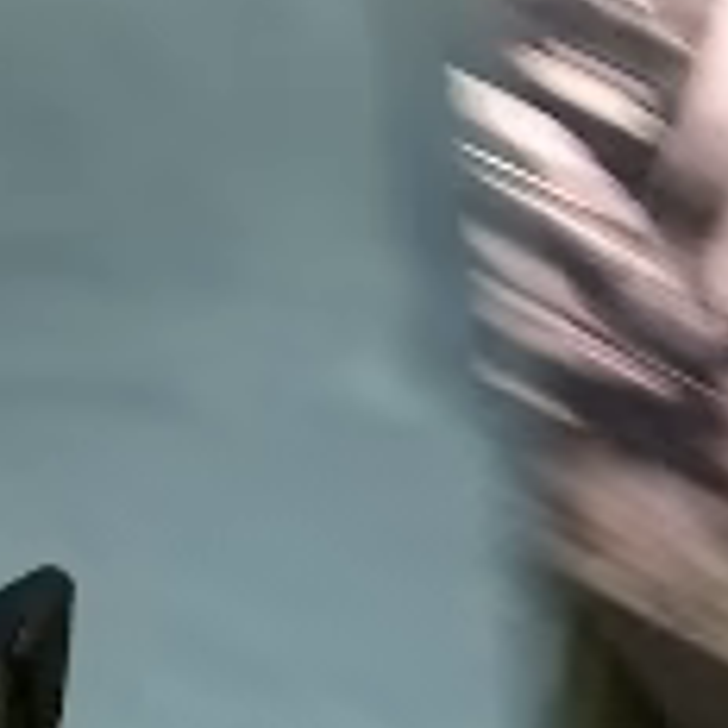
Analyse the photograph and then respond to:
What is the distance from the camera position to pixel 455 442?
0.299 meters

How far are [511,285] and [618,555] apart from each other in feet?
0.222

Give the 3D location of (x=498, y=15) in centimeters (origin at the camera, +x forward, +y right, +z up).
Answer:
(25.1, 2.3, 6.0)

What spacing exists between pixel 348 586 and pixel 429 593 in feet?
0.062

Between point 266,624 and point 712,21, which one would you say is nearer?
point 712,21

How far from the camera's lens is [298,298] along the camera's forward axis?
0.287 meters

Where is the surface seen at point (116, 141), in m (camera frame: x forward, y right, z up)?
(0.279, -0.048, 0.043)

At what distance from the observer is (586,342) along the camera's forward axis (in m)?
0.279

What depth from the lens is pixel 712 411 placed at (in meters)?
0.283

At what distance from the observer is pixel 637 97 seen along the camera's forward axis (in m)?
0.253

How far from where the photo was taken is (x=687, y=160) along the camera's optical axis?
0.257 meters

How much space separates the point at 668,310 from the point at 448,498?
0.064 m

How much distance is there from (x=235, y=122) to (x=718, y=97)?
0.087 metres

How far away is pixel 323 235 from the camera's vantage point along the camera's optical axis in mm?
276

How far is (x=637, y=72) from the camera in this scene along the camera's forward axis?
0.251 m

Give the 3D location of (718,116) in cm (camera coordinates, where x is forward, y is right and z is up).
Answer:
(25.2, 6.0, 4.2)

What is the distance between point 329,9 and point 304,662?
16.0cm

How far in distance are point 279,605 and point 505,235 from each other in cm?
11.3

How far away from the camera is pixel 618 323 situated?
0.276 metres
